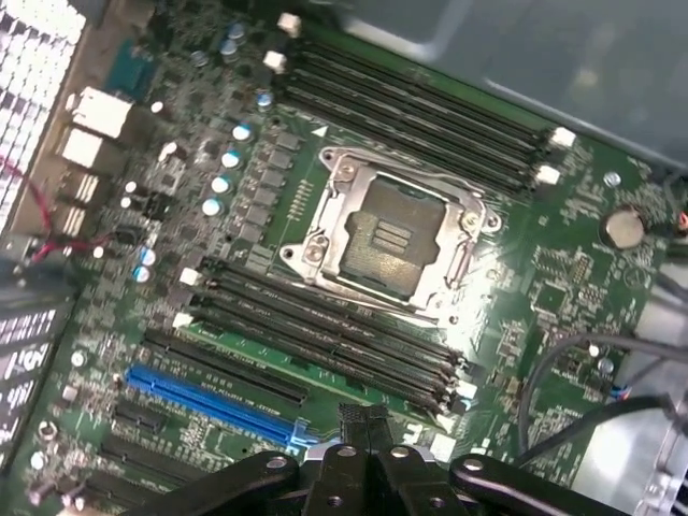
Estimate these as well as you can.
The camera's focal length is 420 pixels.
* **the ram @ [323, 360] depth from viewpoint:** 22.4 cm
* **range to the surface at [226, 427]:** 22.5 cm
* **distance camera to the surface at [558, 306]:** 22.8 cm
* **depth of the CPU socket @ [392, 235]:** 22.2 cm
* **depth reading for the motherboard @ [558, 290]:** 22.7 cm
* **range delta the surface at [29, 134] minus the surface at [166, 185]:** -4.4 cm
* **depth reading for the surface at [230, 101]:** 22.3 cm
